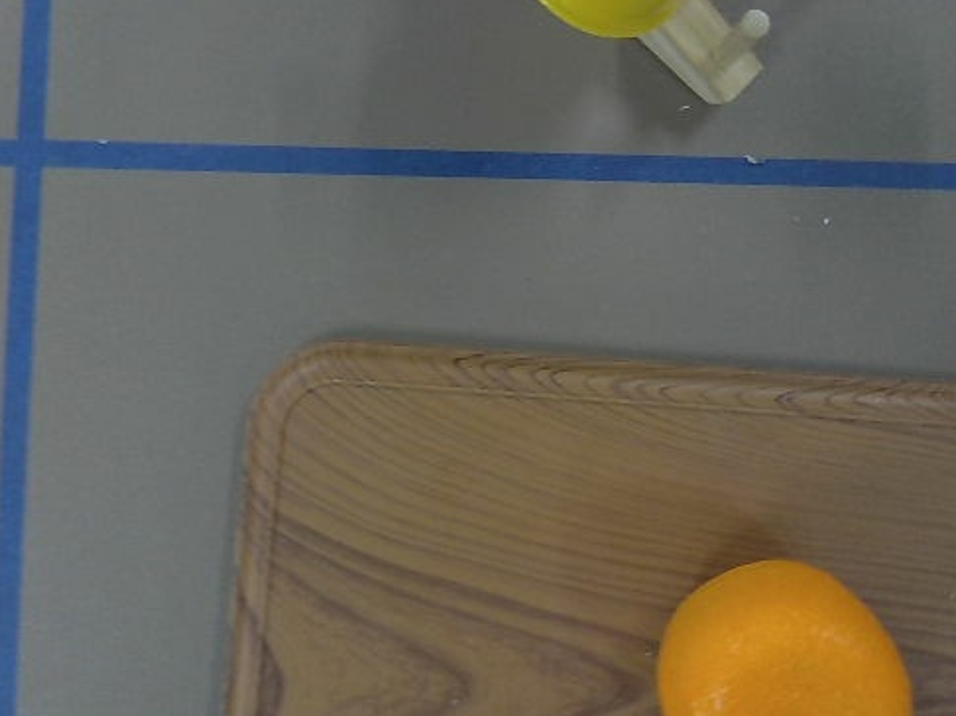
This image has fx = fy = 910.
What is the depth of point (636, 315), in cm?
33.9
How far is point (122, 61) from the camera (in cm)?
33.7
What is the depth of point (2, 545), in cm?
32.9
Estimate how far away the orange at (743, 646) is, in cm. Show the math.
Actual size ≈ 7.3 cm
Opposite edges: (659, 646), (896, 646)
Size in the image = 896 - 659 = 237 px
Depth = focal length * actual size / size in the image = 910 * 7.3 / 237 = 28.0 cm
